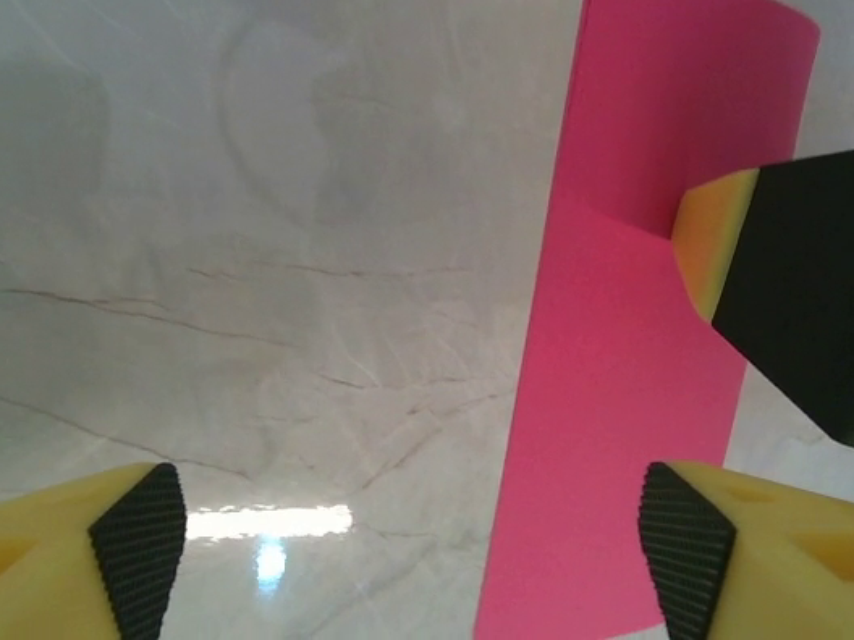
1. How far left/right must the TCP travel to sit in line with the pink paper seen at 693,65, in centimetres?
right by 7.9cm
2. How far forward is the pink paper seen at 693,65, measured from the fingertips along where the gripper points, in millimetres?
approx. 111mm
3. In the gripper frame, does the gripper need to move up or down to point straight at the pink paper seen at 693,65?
up
